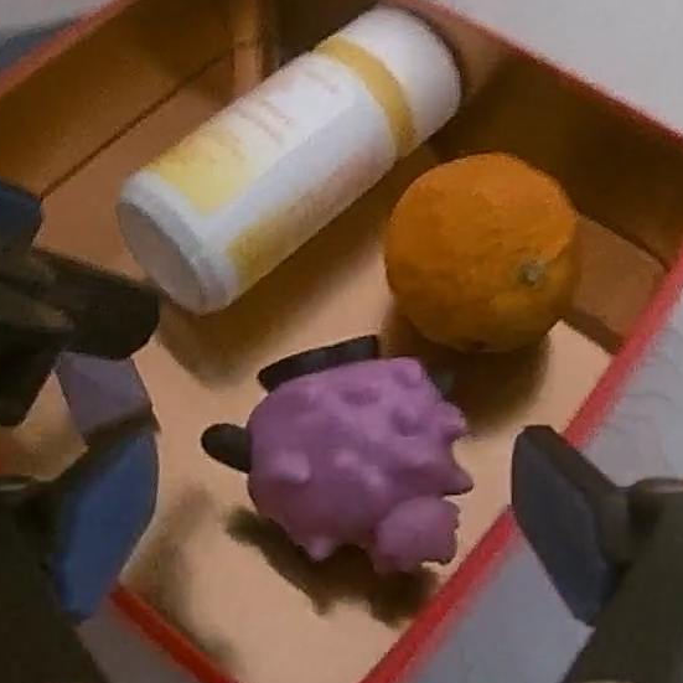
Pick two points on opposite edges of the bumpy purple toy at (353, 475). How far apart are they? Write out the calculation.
Actual size: about 4.8 cm
Edge pixels: (283, 532), (447, 400)
Apparent size = sqrt((447 - 283)^2 + (532 - 400)^2) = 211 px
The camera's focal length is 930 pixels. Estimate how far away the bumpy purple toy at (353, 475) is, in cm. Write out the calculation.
Depth = focal length * actual size / apparent size = 930 * 4.8 / 211 = 21.2 cm
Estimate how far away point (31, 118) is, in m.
0.273
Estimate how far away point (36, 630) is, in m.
0.066
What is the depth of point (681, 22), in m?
0.368
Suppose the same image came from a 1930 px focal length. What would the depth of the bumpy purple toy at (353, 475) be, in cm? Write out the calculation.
Depth = focal length * actual size / apparent size = 1930 * 4.8 / 211 = 43.9 cm
